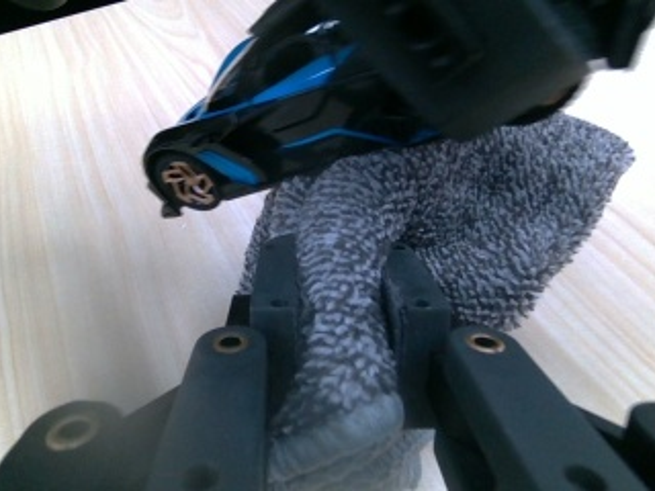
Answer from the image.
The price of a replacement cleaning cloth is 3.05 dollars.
Operator: What's the distance to the spot at 391,422 from the camera position? Use m. Number only.
Robot: 0.072
Operator: does the grey cloth seen at 465,215 sit further than 0.2 m away from the lens
Return a boolean.
Robot: false
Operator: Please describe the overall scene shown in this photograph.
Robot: A gripper with two dark jaws is holding a fuzzy grey cloth above a light surface with a wood-grain pattern. A black and blue toy car is in the upper part of the view, with another dark gripper-like part in front of it.
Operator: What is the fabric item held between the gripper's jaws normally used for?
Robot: Wiping and cleaning surfaces.
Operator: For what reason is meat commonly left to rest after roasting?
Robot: Resting allows the juices to redistribute, so that the meat remains moist when it is carved.
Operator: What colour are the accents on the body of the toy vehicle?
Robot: The accents on the toy vehicle are blue.
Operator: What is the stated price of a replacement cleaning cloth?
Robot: 3.05 dollars.
Operator: How far into the scene is the car seen at 271,97, counting from the camera? Use m. Number only.
Robot: 0.104
